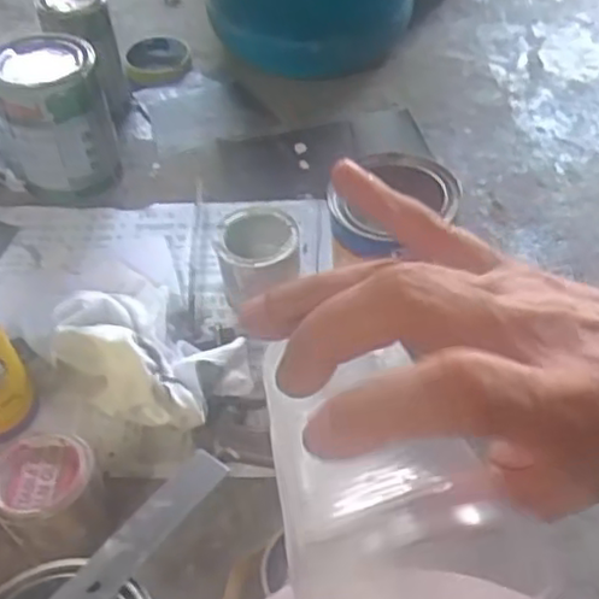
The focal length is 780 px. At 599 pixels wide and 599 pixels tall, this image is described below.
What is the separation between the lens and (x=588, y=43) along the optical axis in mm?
1055

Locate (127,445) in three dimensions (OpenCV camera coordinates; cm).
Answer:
(-14.3, 12.2, 65.0)

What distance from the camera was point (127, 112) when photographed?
0.977 meters

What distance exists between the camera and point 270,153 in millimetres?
883

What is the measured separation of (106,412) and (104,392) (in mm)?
20

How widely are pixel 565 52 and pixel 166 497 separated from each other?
850mm

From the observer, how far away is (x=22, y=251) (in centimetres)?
80.6

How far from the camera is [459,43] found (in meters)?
1.075

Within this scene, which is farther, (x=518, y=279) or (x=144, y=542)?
(x=144, y=542)

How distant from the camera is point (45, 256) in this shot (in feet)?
2.630

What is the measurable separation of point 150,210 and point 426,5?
57.3cm

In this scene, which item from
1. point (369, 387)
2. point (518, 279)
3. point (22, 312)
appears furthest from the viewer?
point (22, 312)

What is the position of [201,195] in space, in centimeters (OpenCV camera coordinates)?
(-10.2, -10.8, 84.2)

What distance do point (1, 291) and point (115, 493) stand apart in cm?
26.0

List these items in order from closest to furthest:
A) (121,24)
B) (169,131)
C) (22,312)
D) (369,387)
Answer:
(369,387), (22,312), (169,131), (121,24)

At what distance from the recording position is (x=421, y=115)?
927 millimetres

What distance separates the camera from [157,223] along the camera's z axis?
815 millimetres

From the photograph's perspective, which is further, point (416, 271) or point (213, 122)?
point (213, 122)

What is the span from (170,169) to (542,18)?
58.0cm

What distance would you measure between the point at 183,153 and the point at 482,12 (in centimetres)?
51.9

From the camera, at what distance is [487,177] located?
2.778ft

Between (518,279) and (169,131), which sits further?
(169,131)

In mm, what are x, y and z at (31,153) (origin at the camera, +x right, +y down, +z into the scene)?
(-269, -145, 814)
